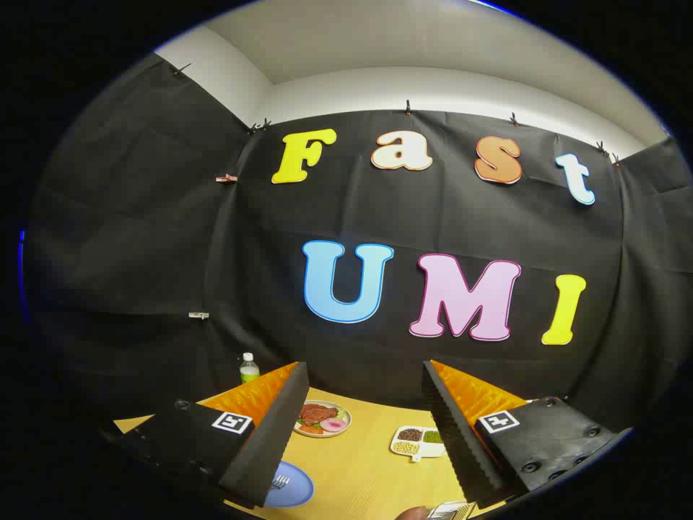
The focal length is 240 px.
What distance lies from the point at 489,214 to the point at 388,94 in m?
0.908

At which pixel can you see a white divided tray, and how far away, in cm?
(419, 440), 43.9 cm

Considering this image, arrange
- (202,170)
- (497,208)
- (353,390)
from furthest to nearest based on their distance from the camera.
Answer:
(202,170)
(353,390)
(497,208)

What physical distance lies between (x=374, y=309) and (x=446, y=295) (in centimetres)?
25.9

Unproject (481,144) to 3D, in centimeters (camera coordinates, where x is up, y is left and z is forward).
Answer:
(55.6, -53.8, 74.7)

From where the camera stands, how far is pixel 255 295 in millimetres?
990

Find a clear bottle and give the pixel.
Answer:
(249, 368)

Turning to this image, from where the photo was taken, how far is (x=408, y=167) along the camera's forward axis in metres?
0.842

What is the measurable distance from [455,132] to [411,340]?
978mm

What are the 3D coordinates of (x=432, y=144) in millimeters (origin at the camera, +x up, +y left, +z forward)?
(550, -339, 820)

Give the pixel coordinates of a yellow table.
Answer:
(364,469)

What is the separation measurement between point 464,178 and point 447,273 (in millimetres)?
418

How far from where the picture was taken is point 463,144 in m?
0.775

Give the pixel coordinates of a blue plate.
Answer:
(295,487)

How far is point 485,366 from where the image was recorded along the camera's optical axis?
0.654 meters

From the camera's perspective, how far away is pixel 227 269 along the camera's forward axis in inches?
40.71

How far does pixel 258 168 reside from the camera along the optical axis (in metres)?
1.078

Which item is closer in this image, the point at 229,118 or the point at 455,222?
the point at 455,222

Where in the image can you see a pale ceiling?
(421,50)

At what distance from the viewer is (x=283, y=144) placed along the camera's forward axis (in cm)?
105.3

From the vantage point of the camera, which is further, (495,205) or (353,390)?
(353,390)

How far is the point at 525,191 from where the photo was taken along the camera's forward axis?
0.675 meters
